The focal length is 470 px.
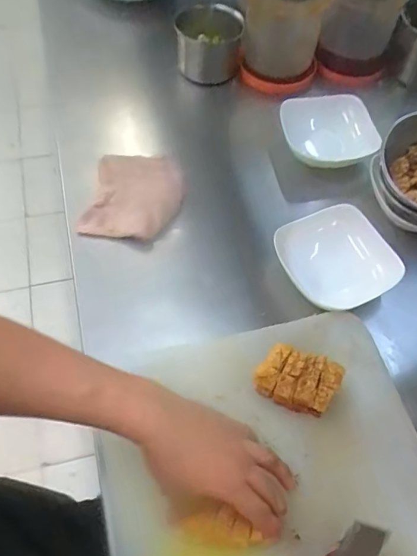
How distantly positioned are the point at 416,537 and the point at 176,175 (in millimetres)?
555

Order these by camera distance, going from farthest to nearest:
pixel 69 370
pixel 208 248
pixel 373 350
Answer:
pixel 208 248 → pixel 373 350 → pixel 69 370

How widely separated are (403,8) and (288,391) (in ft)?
2.397

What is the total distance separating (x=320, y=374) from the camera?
1.638 feet

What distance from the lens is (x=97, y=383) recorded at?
0.381m

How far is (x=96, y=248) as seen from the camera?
67.4 cm

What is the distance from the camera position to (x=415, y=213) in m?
0.658

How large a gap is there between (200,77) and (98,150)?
9.11 inches

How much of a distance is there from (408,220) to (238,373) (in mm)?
345

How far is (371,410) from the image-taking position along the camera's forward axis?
543mm

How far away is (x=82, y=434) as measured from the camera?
1323 mm

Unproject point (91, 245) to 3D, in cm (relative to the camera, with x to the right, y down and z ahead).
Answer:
(-16.7, -4.6, 67.6)

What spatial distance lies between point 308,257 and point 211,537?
1.198 feet

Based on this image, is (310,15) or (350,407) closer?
(350,407)

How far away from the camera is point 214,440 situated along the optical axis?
16.20 inches

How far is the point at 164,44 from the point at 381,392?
87.9 centimetres

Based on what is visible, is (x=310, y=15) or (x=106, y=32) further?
(x=106, y=32)

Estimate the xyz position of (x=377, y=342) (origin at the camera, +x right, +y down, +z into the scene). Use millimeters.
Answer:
(224, 85, 609)

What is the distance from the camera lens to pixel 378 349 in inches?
23.83

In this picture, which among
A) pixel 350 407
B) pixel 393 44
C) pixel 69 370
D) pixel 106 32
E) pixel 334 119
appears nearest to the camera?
pixel 69 370

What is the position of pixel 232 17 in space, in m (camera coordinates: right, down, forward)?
(0.044, -0.467, 0.859)

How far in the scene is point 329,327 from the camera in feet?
1.965
